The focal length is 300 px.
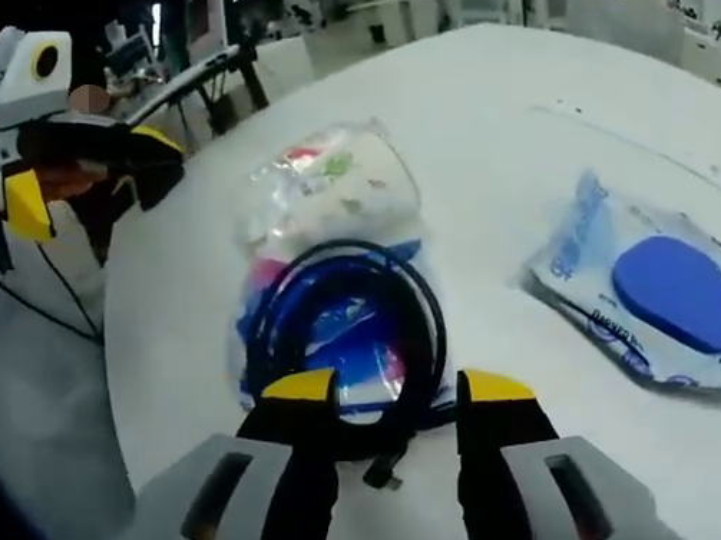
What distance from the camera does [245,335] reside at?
172mm

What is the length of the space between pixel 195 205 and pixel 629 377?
468 millimetres

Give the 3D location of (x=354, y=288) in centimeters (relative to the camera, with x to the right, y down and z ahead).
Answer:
(-0.3, 1.0, 16.6)

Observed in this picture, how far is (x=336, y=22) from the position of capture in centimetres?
362.1

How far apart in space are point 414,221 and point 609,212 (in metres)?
0.150

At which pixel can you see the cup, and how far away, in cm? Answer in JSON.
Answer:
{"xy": [344, 179], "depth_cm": 19.2}

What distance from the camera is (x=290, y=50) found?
1.521 metres

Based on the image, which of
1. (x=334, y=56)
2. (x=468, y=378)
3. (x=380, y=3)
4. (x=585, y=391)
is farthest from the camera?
(x=334, y=56)

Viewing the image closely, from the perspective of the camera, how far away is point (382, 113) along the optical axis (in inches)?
14.49

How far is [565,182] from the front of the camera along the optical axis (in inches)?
8.08

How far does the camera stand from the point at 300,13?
11.363 ft

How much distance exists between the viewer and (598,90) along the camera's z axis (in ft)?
0.932

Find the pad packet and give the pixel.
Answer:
[668, 295]

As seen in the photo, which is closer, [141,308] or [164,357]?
[164,357]

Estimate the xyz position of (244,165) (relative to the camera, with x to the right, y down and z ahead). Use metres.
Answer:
(-0.166, -0.142, 0.386)

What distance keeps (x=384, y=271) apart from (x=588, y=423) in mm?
140

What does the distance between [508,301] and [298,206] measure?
5.70 inches

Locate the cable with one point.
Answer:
(423, 345)

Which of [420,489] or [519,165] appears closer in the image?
[420,489]

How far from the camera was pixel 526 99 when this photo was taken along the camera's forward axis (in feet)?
1.001
